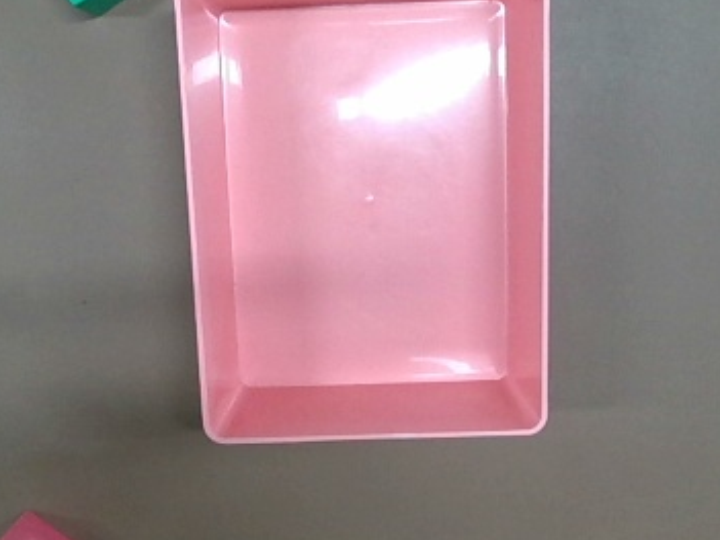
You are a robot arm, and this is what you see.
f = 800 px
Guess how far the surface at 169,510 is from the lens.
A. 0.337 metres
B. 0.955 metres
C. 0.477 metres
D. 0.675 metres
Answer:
D.
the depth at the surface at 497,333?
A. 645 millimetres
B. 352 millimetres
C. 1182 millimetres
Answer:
A.
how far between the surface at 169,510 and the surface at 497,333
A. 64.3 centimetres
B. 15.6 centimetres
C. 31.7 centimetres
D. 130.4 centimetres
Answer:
C.
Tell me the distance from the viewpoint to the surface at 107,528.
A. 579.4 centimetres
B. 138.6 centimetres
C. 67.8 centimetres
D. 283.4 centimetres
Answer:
C.
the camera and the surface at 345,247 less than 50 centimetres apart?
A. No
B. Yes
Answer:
A.
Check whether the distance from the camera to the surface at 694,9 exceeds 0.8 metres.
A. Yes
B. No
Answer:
B.
